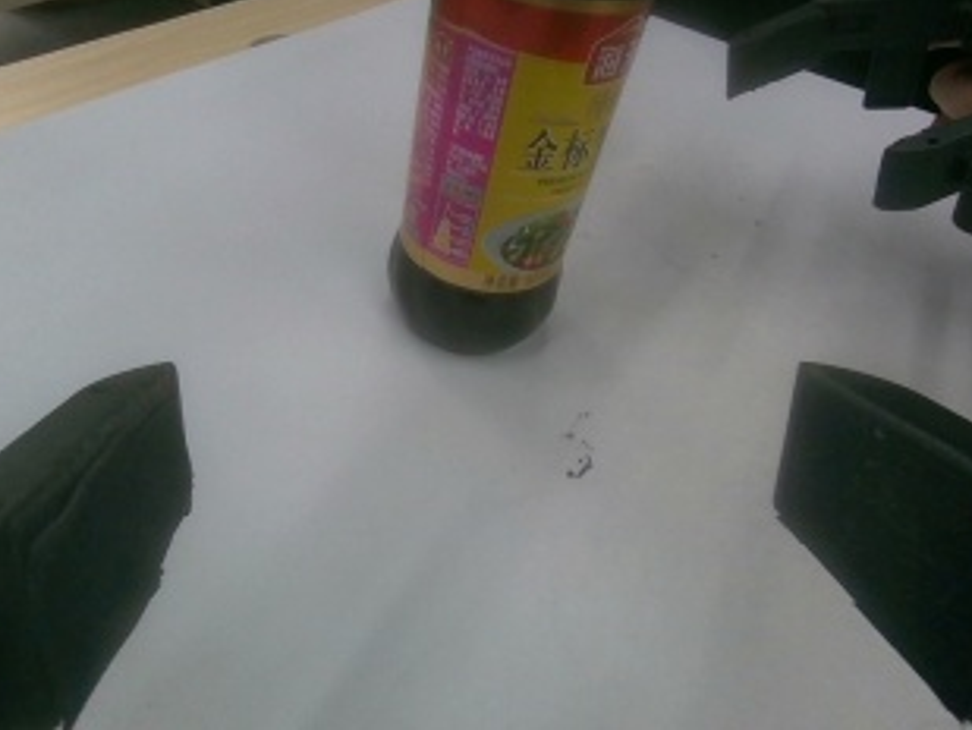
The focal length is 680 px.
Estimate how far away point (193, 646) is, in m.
0.18
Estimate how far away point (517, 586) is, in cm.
20.0
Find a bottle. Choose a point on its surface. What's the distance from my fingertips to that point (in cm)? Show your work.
Where the fingertips would meet: pixel (477, 391), depth ≈ 11.2 cm
Bottle: pixel (533, 33), depth ≈ 17.1 cm
Ahead = object depth - fingertip depth = 17.1 - 11.2 = 5.9 cm
Right of the fingertips ≈ 2.0 cm
Down from the fingertips ≈ -8.7 cm
Distance = √(ahead² + right² + down²) = √(5.9² + 2.0² + (-8.7)²) = 10.7 cm
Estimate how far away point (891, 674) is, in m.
0.20
